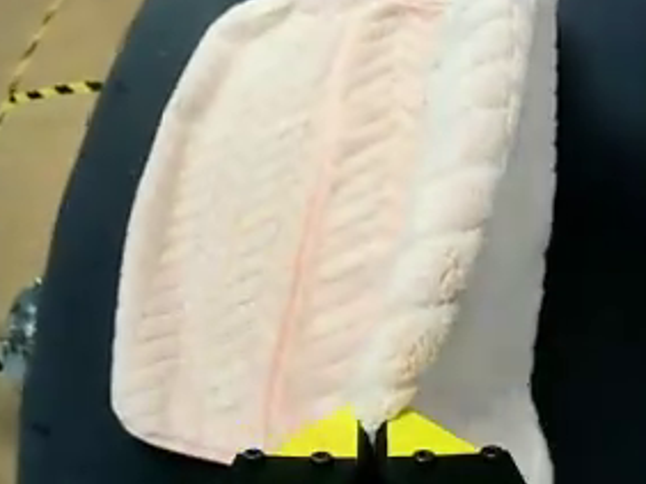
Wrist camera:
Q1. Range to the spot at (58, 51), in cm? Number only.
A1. 154.1

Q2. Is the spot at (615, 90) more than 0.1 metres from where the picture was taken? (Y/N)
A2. Y

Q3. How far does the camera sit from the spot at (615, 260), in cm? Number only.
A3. 24.2

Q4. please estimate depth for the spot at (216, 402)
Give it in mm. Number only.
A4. 270

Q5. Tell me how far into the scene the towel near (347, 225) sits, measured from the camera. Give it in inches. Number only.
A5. 11.2

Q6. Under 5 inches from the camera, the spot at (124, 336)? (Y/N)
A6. N

